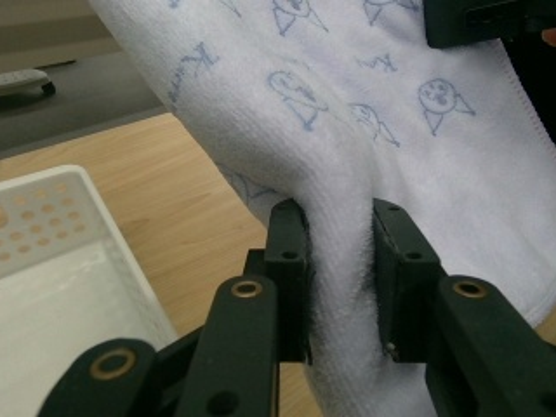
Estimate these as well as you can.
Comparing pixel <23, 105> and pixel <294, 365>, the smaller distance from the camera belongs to pixel <294, 365>.
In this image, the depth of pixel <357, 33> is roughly seventeen centimetres.
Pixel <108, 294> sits thirty-three centimetres from the camera.
